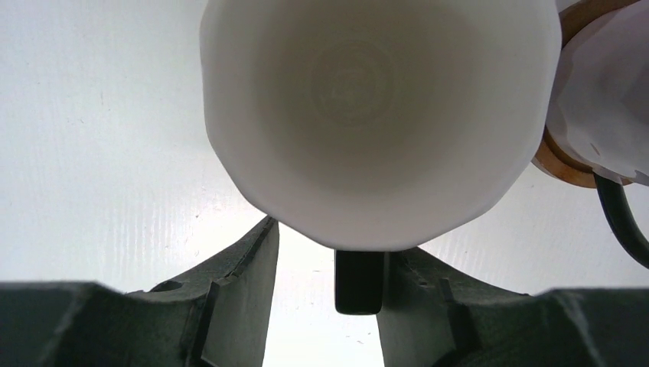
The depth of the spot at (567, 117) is 164 millimeters.
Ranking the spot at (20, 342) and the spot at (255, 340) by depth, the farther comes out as the spot at (255, 340).
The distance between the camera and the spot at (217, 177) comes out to 210 millimeters.
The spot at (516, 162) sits 76 millimeters from the camera.
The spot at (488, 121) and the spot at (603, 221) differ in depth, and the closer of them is the spot at (488, 121).
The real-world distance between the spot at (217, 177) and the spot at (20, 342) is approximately 185 millimeters.
